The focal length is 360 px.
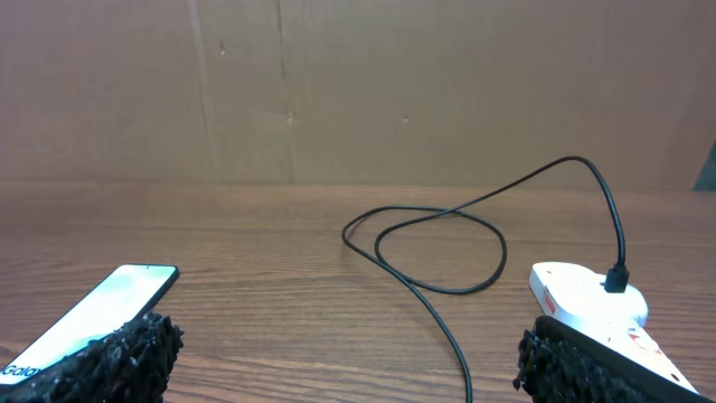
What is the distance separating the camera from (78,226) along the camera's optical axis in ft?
1.724

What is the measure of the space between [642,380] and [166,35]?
68.3 centimetres

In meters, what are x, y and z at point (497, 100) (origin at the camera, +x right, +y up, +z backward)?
(0.221, 0.155, -0.560)

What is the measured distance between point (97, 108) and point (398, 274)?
0.610 m

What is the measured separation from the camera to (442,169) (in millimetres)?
615

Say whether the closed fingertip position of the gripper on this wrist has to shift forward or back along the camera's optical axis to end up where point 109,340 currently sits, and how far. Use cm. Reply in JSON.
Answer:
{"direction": "back", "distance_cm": 2.2}

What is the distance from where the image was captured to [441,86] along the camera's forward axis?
1.840 ft

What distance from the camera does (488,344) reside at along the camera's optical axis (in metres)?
0.318

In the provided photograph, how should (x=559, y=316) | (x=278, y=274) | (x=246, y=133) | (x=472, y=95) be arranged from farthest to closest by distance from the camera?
(x=246, y=133)
(x=472, y=95)
(x=278, y=274)
(x=559, y=316)

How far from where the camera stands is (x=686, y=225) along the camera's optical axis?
1.602ft

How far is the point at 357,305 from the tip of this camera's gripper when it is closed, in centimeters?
28.1

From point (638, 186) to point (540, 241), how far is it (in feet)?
0.897

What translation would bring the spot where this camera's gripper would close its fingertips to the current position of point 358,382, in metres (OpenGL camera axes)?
(0.003, -0.110, -0.193)

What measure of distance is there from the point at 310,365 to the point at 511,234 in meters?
0.315

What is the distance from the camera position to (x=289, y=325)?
344 mm

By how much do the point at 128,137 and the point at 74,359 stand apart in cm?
70.1

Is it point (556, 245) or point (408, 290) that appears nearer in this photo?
point (408, 290)

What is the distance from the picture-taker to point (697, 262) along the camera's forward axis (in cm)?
41.5

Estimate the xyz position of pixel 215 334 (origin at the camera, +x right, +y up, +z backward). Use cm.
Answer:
(-12.9, -12.4, -33.6)

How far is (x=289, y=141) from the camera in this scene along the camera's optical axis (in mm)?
623

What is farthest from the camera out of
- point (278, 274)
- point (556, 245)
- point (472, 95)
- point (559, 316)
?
point (472, 95)

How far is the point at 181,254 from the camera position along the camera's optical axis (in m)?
0.456

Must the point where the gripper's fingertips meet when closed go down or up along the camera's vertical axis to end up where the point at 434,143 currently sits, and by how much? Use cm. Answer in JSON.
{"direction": "up", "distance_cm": 12.8}

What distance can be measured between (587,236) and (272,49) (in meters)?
0.524

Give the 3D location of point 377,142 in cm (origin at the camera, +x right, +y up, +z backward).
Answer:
(3.8, 9.6, -60.8)

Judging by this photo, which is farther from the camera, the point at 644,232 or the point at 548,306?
the point at 644,232

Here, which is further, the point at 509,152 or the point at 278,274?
the point at 509,152
